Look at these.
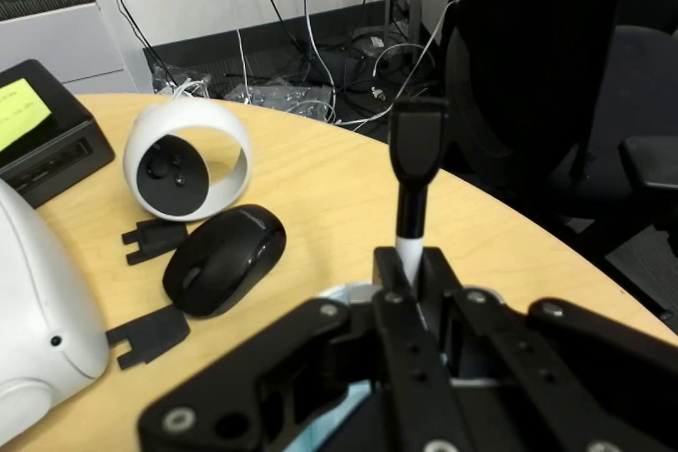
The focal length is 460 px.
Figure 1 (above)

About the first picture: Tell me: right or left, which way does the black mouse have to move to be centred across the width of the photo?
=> right
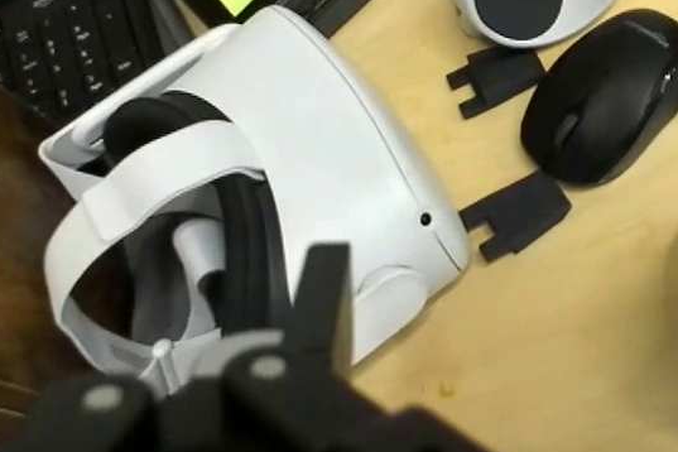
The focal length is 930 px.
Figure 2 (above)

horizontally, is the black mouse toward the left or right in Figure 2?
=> right
